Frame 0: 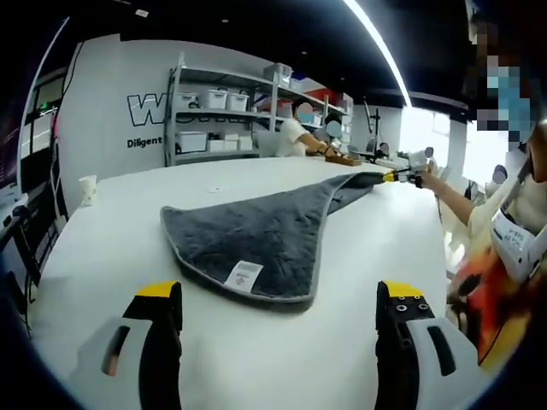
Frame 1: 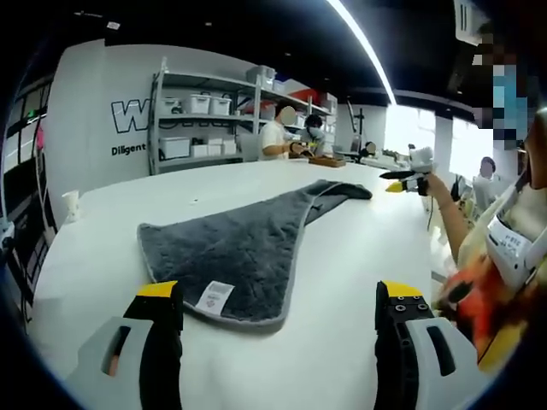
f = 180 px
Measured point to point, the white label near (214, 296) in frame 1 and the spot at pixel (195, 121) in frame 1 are 2.90 meters apart.
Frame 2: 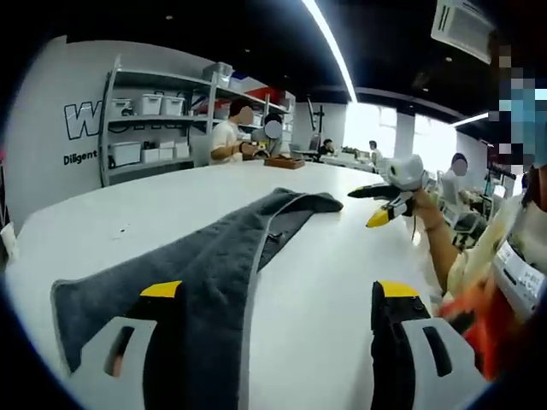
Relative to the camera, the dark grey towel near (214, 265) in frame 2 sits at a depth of 0.24 meters.
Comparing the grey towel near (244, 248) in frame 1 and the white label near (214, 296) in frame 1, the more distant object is the grey towel.
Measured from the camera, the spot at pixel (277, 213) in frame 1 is 0.41 meters away.
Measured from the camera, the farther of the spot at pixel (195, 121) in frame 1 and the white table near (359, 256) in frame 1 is the spot at pixel (195, 121) in frame 1.
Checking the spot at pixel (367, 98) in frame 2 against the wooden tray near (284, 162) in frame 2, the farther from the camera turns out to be the spot at pixel (367, 98) in frame 2.
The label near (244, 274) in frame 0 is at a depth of 0.20 meters.
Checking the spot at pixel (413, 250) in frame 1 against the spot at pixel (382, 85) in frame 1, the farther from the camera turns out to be the spot at pixel (382, 85) in frame 1.
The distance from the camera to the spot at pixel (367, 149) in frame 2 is 5.20 meters.
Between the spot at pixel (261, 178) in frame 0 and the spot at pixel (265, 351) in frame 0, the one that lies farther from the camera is the spot at pixel (261, 178) in frame 0.
